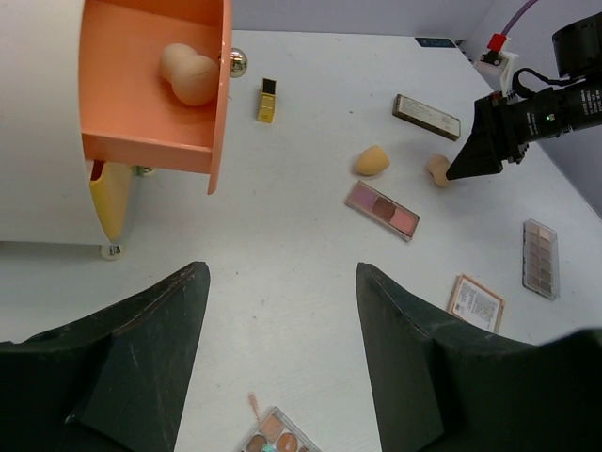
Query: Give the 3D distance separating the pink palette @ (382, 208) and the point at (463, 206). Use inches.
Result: Roughly 6.0 inches.
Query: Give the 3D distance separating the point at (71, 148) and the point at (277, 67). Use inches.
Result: Roughly 19.1 inches.
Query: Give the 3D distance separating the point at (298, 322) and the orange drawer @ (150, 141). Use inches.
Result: Roughly 10.3 inches.
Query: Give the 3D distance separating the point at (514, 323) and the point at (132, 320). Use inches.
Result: Roughly 21.3 inches.
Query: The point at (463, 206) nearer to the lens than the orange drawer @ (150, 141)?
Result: No.
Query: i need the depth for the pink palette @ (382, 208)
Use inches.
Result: Roughly 20.9 inches.
